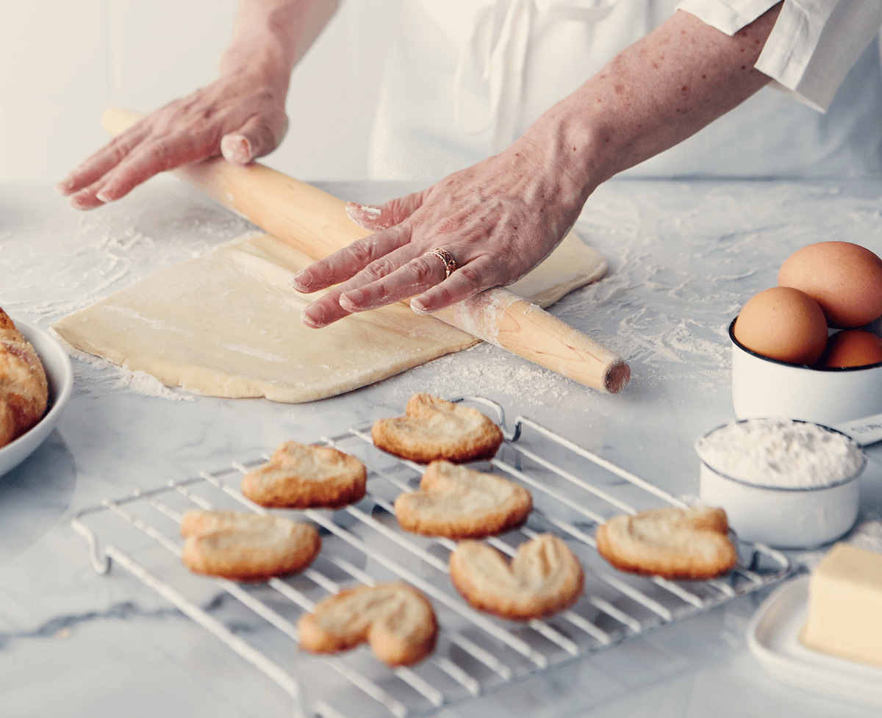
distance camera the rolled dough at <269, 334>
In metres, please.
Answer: The depth of the rolled dough at <269, 334> is 0.874 m.
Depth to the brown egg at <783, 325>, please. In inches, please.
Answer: The brown egg at <783, 325> sits 28.1 in from the camera.
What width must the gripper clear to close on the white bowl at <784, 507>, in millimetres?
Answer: The white bowl at <784, 507> is roughly 77 mm across.
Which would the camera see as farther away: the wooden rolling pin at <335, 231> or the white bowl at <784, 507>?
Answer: Of the wooden rolling pin at <335, 231> and the white bowl at <784, 507>, the camera is farther from the wooden rolling pin.
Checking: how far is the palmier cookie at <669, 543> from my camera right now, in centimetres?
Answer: From where the picture was taken, the palmier cookie at <669, 543> is about 62.1 cm away.
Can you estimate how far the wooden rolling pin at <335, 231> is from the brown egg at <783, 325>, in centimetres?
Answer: Measured in 3D, the distance from the brown egg at <783, 325> to the wooden rolling pin at <335, 231> is 36.5 cm.
